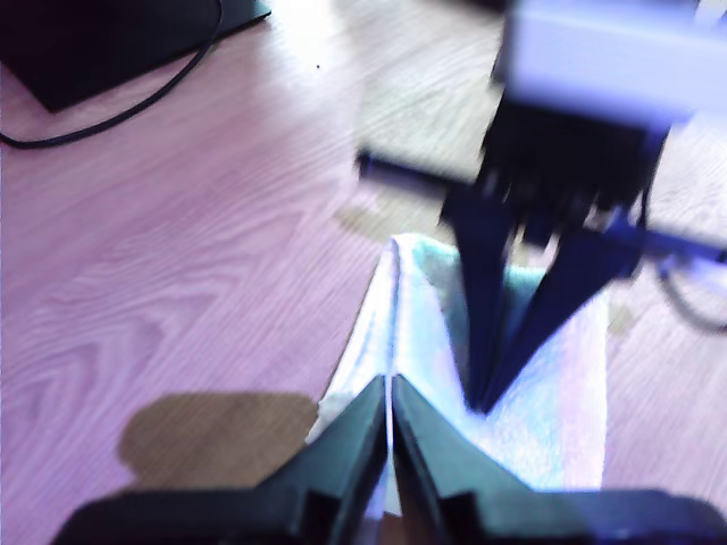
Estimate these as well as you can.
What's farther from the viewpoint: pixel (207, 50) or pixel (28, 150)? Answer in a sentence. Ranking pixel (207, 50) and pixel (28, 150) by depth, the farther comes out as pixel (207, 50).
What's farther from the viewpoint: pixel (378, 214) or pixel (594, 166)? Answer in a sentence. Ranking pixel (378, 214) and pixel (594, 166) by depth, the farther comes out as pixel (378, 214).
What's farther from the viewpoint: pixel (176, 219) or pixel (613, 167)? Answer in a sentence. Ranking pixel (176, 219) and pixel (613, 167) by depth, the farther comes out as pixel (176, 219).
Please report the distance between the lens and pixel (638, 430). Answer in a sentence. The picture puts pixel (638, 430) at a depth of 0.254 metres.
